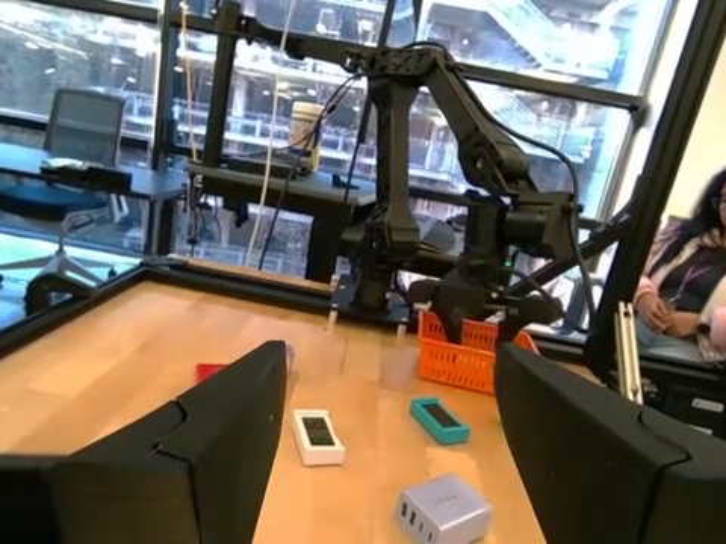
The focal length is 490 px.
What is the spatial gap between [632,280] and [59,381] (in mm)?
765

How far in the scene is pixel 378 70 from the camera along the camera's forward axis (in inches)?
29.30

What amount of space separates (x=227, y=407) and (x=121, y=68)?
4.08 m

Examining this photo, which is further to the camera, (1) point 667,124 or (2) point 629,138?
(2) point 629,138

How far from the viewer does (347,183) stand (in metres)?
1.35

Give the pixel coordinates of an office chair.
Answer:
(85, 126)

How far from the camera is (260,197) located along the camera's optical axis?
121.7 centimetres

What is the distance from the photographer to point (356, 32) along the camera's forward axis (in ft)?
11.41

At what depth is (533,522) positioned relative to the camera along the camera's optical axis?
408 millimetres

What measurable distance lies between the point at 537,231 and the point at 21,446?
53.4cm

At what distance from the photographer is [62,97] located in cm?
307.5

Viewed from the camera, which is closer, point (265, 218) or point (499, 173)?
point (499, 173)

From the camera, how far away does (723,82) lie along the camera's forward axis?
271.5 centimetres

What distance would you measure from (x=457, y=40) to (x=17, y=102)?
3208mm

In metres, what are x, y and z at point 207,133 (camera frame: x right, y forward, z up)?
(-0.409, 1.272, 0.363)

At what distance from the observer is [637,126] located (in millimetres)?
3537

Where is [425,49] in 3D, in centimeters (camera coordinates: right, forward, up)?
(8.7, 69.0, 31.2)

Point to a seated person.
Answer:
(710, 287)

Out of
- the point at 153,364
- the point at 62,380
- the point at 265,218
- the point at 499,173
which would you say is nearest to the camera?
the point at 62,380
